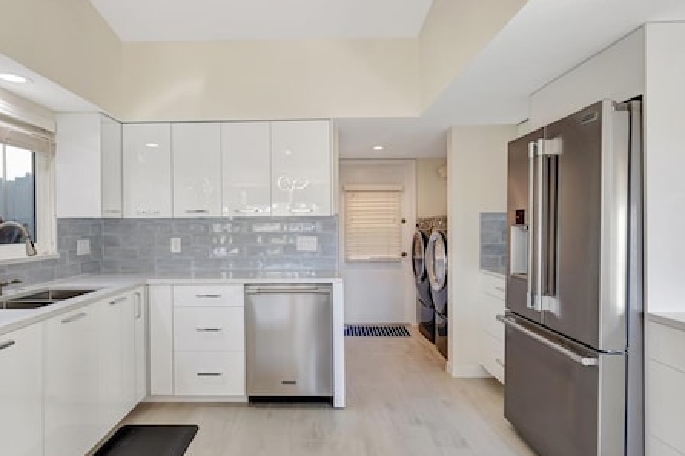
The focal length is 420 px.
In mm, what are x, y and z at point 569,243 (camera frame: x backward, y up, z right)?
(-2033, -72, 1026)

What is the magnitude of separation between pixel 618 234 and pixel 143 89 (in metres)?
3.13

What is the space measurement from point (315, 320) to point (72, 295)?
1529 millimetres

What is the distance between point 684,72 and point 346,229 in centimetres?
377

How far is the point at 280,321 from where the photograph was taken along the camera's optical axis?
291 cm

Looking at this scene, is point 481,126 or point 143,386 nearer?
point 143,386

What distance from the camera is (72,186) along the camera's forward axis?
2774 mm

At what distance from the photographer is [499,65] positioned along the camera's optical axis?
2227mm

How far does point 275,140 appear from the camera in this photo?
10.4ft

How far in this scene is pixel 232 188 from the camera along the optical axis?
10.3ft

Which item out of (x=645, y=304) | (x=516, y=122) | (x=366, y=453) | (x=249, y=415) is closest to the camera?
(x=645, y=304)

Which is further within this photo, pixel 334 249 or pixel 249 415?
pixel 334 249

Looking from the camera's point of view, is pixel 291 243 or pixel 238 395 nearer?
pixel 238 395

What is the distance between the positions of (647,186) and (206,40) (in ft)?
9.52

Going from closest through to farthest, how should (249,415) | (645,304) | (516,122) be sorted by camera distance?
1. (645,304)
2. (249,415)
3. (516,122)

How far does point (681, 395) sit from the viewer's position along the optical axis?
169 centimetres

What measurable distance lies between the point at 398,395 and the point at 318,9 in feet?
9.09

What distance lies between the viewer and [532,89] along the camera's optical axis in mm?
2659

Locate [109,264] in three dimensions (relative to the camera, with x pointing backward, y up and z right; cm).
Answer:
(-337, -31, -197)

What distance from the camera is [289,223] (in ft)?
11.5

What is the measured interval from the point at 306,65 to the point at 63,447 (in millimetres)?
2819

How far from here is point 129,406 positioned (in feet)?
8.47

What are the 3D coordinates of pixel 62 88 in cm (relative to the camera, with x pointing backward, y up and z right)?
(-231, 81, -163)
